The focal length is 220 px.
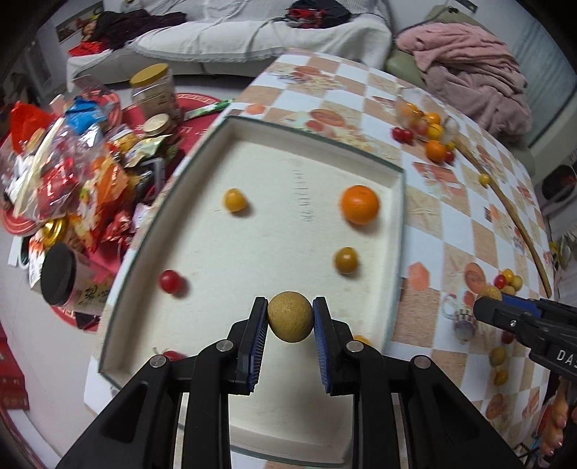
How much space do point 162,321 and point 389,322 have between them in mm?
188

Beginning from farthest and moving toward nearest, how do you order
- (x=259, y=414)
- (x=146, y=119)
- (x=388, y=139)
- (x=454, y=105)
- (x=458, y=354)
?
1. (x=454, y=105)
2. (x=146, y=119)
3. (x=388, y=139)
4. (x=458, y=354)
5. (x=259, y=414)

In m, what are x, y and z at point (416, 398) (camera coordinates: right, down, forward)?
(0.040, 0.048, 0.050)

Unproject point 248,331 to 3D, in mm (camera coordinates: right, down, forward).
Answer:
(-18, 36, 89)

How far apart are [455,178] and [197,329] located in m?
0.398

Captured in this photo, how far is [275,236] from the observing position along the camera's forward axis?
200 mm

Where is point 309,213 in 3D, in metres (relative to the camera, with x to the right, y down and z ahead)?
(0.018, -0.031, 0.212)

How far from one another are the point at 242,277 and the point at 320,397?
0.122 m

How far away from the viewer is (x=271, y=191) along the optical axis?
21.8cm

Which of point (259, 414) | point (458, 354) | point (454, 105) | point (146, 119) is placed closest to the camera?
point (259, 414)

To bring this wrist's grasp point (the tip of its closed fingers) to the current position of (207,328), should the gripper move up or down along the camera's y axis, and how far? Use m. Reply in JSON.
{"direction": "down", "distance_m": 0.032}

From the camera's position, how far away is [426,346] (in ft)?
0.586

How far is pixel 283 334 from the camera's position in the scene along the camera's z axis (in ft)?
0.350

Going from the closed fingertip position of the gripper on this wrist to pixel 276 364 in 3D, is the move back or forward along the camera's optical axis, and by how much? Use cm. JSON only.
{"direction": "forward", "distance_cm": 3.0}

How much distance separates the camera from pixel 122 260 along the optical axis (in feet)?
1.042

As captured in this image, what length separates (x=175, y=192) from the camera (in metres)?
0.179

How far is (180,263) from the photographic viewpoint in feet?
0.597

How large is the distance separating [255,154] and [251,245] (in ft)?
0.369

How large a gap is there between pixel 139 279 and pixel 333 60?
0.539 meters

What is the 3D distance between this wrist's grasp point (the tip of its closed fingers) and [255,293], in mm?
57

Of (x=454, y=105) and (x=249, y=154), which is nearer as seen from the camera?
(x=249, y=154)

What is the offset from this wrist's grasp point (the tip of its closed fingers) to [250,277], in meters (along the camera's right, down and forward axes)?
(-0.034, -0.009, 0.053)

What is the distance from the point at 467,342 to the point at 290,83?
0.467 metres

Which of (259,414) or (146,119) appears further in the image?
(146,119)

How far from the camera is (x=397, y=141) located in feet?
0.916

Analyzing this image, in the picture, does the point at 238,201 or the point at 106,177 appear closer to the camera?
the point at 238,201

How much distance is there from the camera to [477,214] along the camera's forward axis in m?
0.252
